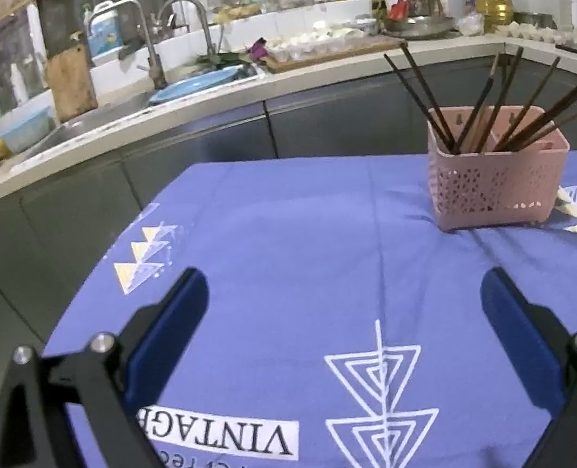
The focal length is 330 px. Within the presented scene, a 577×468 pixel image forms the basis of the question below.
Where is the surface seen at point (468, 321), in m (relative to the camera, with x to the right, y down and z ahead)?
(0.162, 0.087, 0.270)

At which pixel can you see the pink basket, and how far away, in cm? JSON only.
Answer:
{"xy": [498, 183], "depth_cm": 30.6}

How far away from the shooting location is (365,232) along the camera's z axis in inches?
15.56

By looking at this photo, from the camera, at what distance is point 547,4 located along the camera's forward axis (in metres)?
0.77

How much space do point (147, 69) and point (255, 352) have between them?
1121 mm

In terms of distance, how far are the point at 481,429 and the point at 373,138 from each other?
75.5cm

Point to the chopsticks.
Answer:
[495, 107]

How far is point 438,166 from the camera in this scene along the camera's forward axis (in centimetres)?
32.0

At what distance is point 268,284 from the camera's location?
36.8 centimetres

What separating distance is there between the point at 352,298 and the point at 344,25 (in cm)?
91.5

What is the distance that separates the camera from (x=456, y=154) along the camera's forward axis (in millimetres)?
314

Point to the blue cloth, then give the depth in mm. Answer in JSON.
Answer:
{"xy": [317, 274], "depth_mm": 363}

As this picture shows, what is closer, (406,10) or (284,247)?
(284,247)

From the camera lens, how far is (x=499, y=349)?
0.24 metres

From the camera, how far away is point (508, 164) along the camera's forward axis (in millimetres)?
289

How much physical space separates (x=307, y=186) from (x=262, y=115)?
325 mm

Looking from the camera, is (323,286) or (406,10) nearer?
(323,286)

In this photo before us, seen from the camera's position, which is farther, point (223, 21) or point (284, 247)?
point (223, 21)

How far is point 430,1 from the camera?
0.94 m

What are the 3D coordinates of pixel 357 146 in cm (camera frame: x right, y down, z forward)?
(17.8, -22.5, 83.0)

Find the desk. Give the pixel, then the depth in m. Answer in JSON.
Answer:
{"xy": [285, 231], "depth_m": 0.430}
